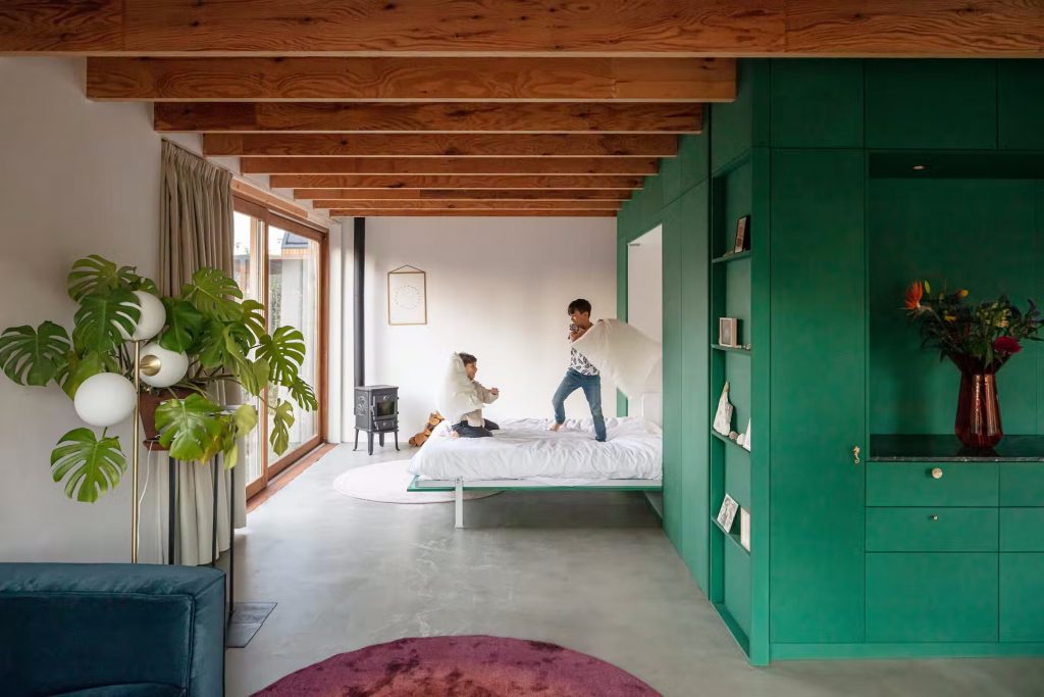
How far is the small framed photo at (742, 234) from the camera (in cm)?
326.8
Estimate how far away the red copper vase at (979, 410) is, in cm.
321.3
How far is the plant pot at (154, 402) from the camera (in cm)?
323.0
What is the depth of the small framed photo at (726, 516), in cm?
354.1
